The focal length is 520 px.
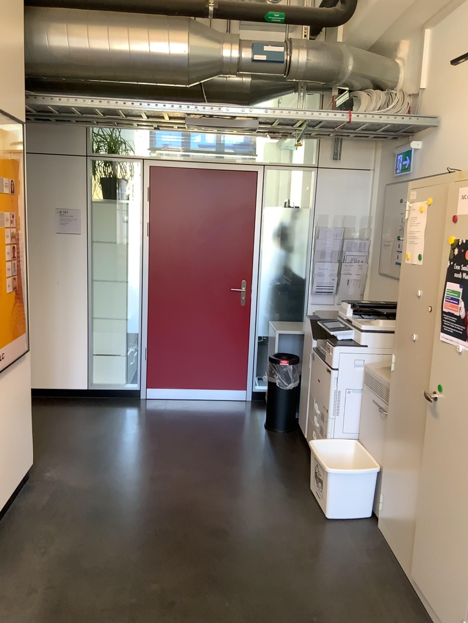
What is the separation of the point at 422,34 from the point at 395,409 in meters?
2.71

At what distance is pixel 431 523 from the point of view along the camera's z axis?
222 centimetres

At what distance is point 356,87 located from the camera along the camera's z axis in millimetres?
3859

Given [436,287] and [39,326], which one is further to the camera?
[39,326]

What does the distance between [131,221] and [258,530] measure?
2903 millimetres

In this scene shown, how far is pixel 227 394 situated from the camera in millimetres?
4914

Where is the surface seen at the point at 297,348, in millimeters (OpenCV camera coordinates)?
(551, 372, 4469)

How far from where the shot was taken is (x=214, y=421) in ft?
14.3

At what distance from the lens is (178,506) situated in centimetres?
302

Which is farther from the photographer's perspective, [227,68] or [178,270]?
[178,270]

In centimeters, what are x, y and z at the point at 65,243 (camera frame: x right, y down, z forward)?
(-146, -54, 456)

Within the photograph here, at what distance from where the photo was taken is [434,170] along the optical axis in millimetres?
3490

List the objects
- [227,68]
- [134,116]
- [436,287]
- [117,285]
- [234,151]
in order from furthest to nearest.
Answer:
1. [117,285]
2. [234,151]
3. [134,116]
4. [227,68]
5. [436,287]

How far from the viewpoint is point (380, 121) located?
11.5 feet

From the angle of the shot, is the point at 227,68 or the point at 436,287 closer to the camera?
the point at 436,287

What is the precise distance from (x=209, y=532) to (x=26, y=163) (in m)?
3.36

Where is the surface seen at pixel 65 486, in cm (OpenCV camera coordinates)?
(-102, 111, 317)

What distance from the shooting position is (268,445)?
3.93 metres

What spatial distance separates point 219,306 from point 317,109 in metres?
1.88

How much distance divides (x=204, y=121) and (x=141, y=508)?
2.48 m

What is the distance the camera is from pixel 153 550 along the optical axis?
103 inches

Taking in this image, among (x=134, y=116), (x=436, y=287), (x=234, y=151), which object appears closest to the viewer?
(x=436, y=287)

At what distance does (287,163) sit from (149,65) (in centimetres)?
166
